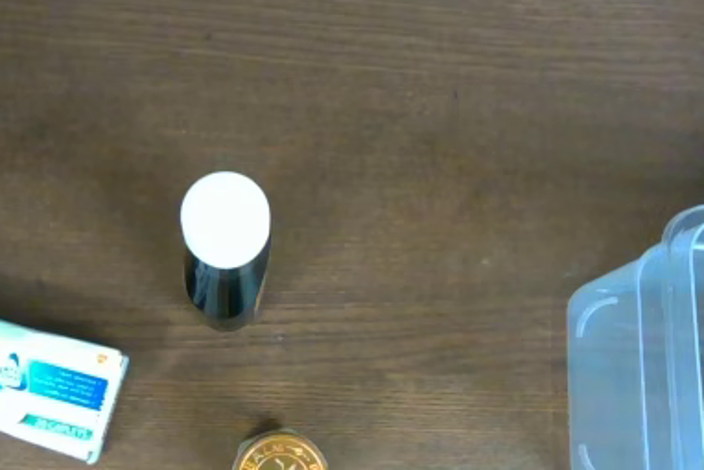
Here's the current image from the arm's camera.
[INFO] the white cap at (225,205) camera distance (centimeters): 20.1
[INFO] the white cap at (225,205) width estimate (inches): 1.2
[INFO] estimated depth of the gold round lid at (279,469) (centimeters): 24.3
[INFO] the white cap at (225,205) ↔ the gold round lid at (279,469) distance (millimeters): 110
